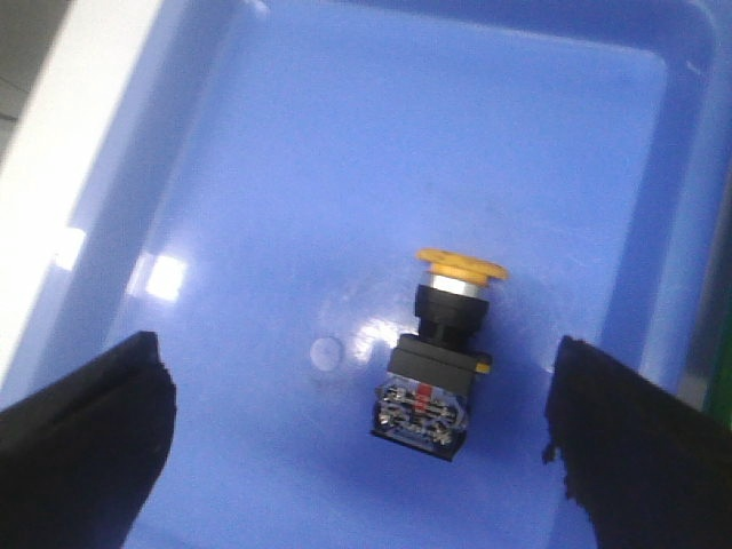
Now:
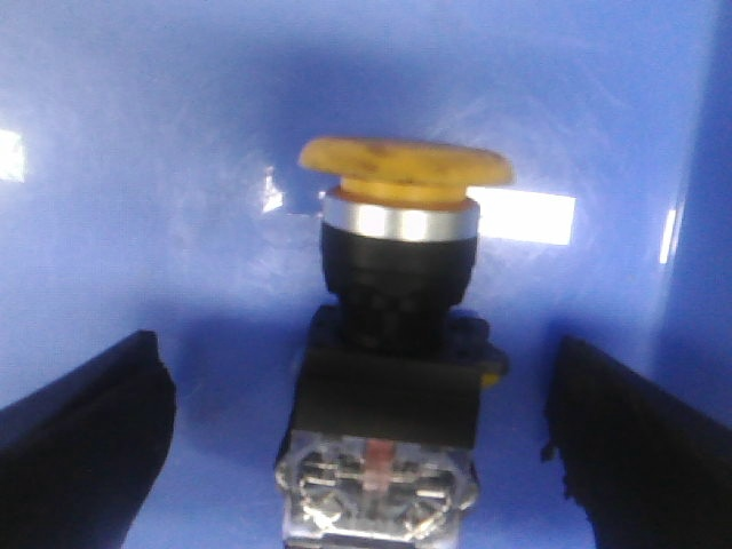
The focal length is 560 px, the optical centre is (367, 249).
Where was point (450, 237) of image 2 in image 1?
[474, 296]
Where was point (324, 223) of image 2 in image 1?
[419, 285]
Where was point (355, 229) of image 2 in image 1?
[432, 285]
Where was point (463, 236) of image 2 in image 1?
[481, 298]
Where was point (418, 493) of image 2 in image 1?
[439, 416]
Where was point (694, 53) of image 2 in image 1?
[617, 243]
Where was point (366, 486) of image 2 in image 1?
[415, 408]
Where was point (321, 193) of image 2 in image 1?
[420, 278]
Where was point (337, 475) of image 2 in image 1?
[403, 399]
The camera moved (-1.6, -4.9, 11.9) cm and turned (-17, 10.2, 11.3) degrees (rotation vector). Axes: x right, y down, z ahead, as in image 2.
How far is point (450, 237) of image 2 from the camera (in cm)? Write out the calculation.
In image 1: (474, 296)
Lens distortion: small
Without the rotation = (474, 296) rotated by (17, -10.2, -11.3) degrees = (365, 117)
Shift in y = 117 - 237 = -120 px
Pixels from centre = 117 - 249 = -132 px
Depth = (focal length · move down - pixels from centre · move ahead) / shift = (560 · (-4.9) - (-132) · 11.9) / (-120) = (-2744 - (-1570.8)) / (-120) = -1173.2 / (-120) = 9.8 cm
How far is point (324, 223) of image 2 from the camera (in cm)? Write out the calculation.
In image 1: (419, 285)
Lens distortion: small
Without the rotation = (419, 285) rotated by (17, -10.2, -11.3) degrees = (308, 116)
Shift in y = 116 - 223 = -107 px
Pixels from centre = 116 - 249 = -133 px
Depth = (focal length · move down - pixels from centre · move ahead) / shift = (560 · (-4.9) - (-133) · 11.9) / (-107) = (-2744 - (-1582.7)) / (-107) = -1161.3 / (-107) = 10.9 cm
